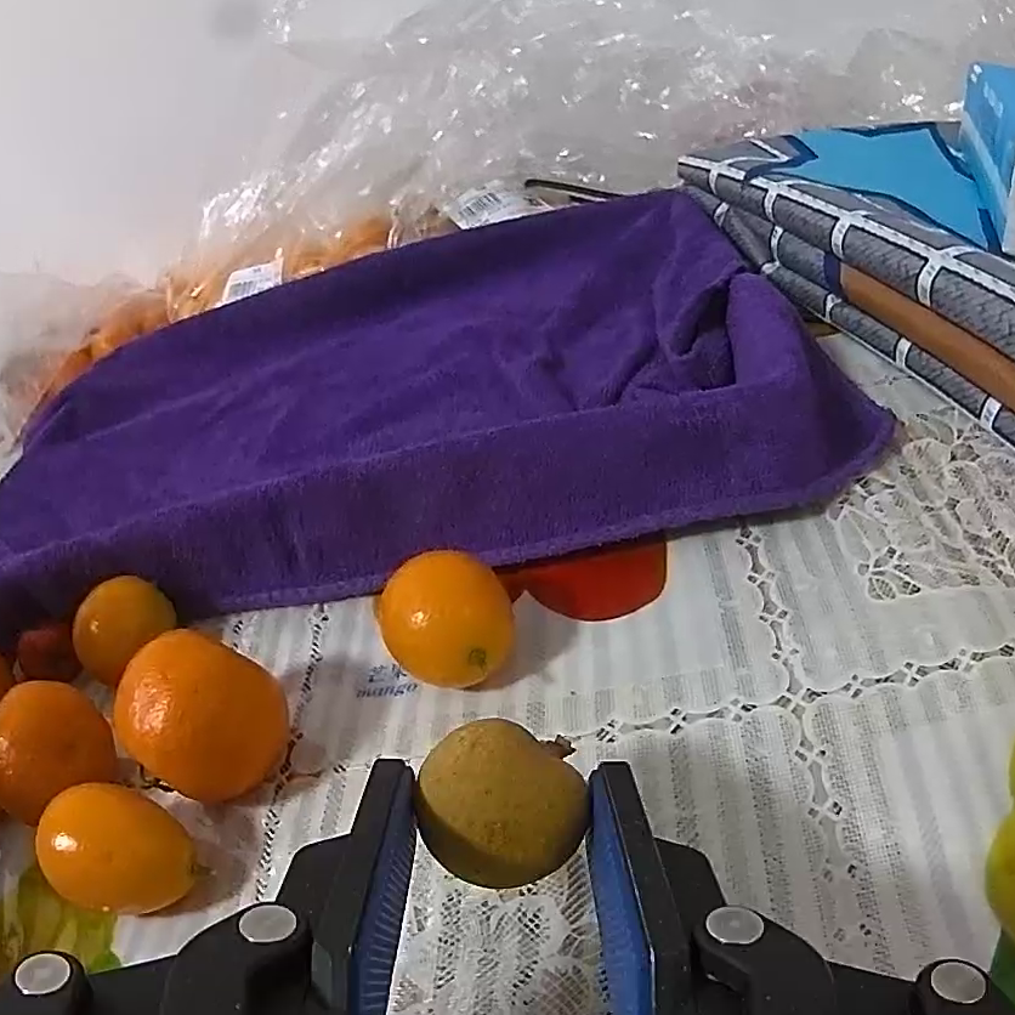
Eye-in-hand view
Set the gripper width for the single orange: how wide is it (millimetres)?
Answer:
31 millimeters
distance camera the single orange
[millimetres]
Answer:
169 millimeters
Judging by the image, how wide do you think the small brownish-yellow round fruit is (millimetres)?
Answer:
25 millimeters
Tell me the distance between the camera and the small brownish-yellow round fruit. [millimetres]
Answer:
105 millimeters
